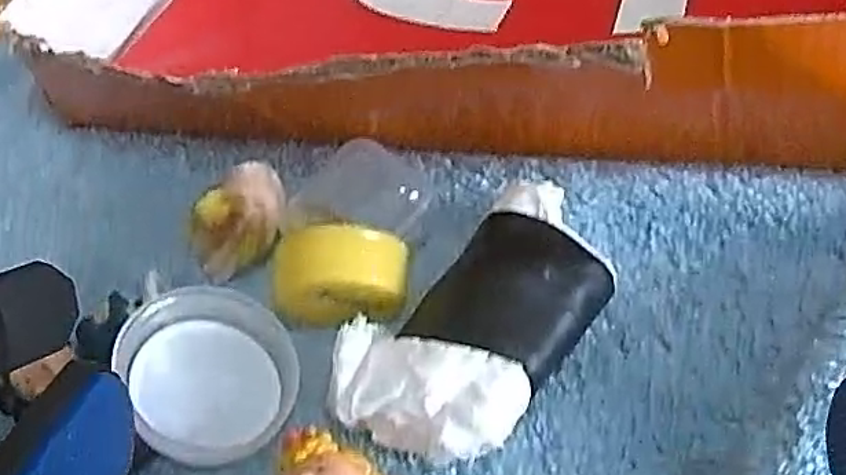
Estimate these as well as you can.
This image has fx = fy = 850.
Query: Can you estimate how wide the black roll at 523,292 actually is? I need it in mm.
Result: My estimate is 30mm.
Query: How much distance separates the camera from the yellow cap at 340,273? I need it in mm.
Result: 172mm or so.
